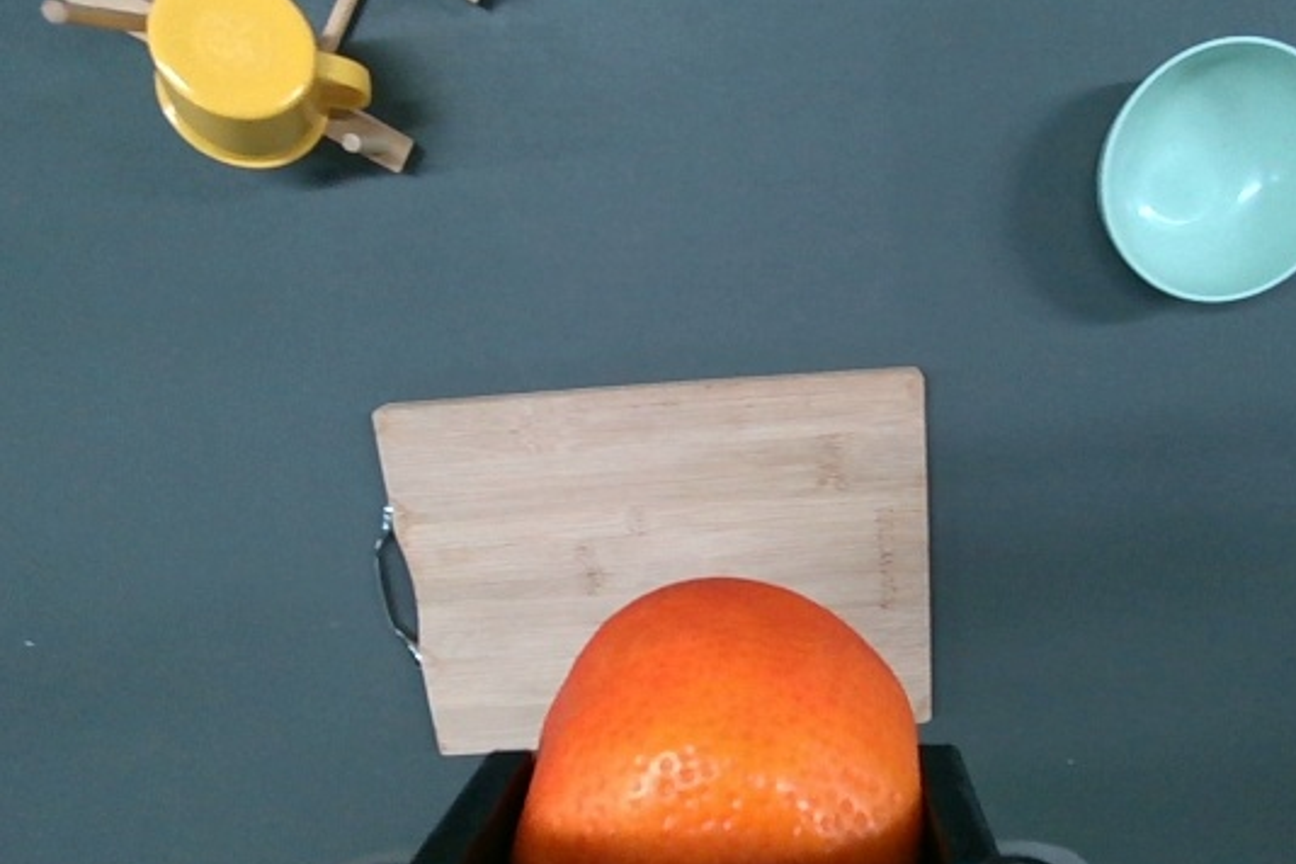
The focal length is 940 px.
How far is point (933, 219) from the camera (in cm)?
54.5
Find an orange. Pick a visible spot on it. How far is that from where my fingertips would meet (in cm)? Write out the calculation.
Where the fingertips would meet: pixel (724, 829), depth ≈ 16.4 cm
Orange: pixel (719, 828), depth ≈ 12.3 cm
Ahead = object depth − fingertip depth = 12.3 − 16.4 = -4.1 cm
Right of the fingertips ≈ 0.2 cm
Down from the fingertips ≈ -1.6 cm
Distance = √(ahead² + right² + down²) = √((-4.1)² + 0.2² + (-1.6)²) = 4.4 cm
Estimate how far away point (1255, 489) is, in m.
0.596
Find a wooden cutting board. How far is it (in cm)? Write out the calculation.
Location: (552, 506)
Edges: (413, 580), (926, 541)
Apparent span = √((926 − 413)² + (580 − 541)²) = 514 px
Physical span ≈ 32.2 cm
Depth = focal length × physical span / apparent span = 940 × 32.2 / 514 = 58.9 cm
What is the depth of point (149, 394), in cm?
56.1
